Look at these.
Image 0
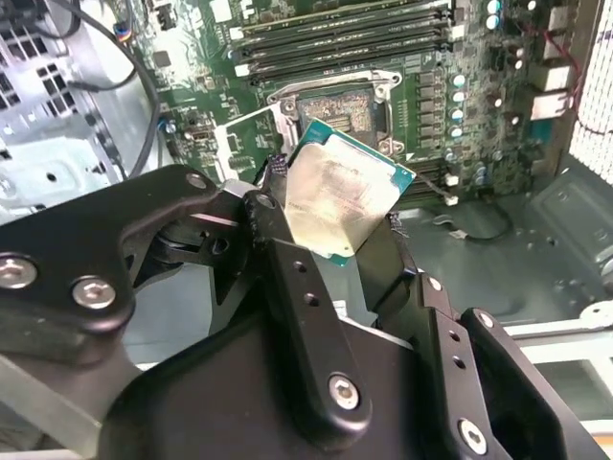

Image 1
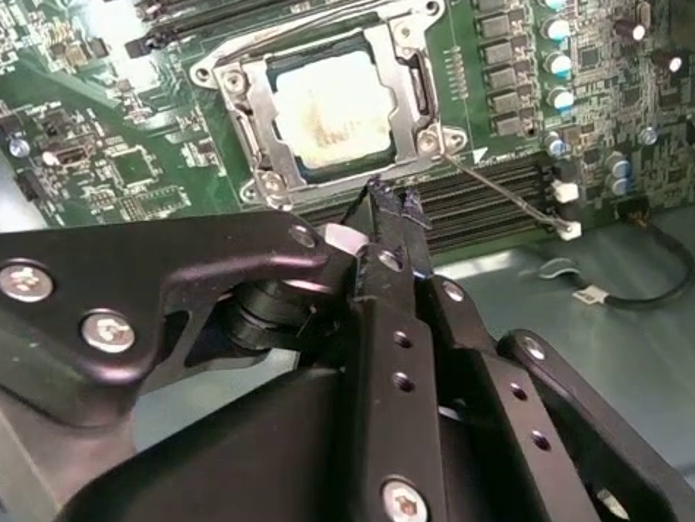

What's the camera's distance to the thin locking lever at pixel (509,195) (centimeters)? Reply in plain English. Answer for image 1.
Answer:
It's 25.9 cm away.
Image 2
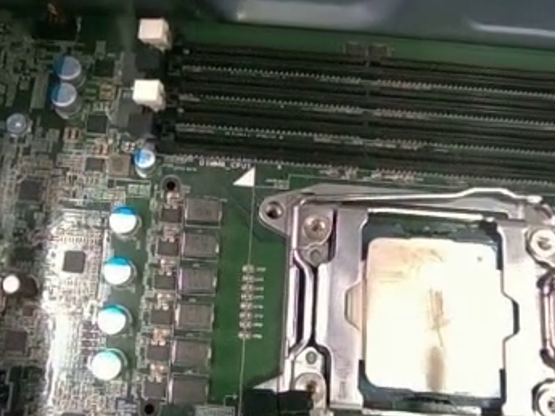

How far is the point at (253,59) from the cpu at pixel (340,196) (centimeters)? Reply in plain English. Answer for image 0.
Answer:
Roughly 17.6 cm.
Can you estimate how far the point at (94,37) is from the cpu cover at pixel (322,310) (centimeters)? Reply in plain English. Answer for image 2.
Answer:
Looks like 11.3 cm.
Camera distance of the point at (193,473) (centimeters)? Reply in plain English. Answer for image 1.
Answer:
The camera is 6.2 cm from the point at (193,473).
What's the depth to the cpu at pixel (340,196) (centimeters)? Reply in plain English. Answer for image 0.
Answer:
The depth is 14.4 cm.
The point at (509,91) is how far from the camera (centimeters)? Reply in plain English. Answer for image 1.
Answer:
Depth: 23.5 cm.
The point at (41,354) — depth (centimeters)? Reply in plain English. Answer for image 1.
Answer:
The camera is 6.3 cm from the point at (41,354).
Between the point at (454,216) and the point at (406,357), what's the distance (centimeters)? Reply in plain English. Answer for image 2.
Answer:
It's about 4.5 cm.
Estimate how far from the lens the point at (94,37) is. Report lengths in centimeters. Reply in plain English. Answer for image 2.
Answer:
It's 20.3 cm away.
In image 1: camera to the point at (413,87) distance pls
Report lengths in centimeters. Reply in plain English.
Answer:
It's about 23.1 cm away.
